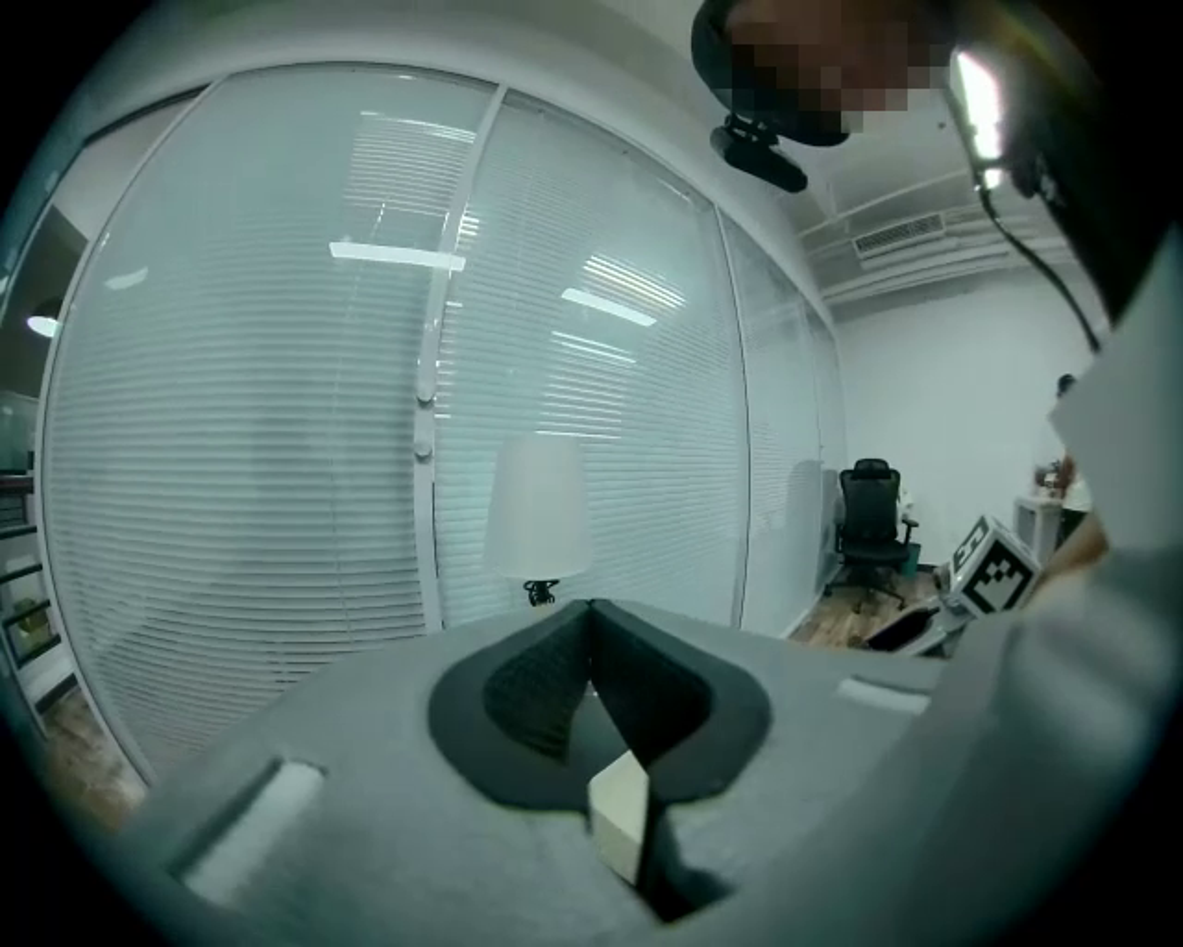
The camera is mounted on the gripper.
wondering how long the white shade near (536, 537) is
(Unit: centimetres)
17.6

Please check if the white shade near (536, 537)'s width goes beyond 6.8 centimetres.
yes

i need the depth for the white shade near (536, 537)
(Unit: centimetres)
32.4

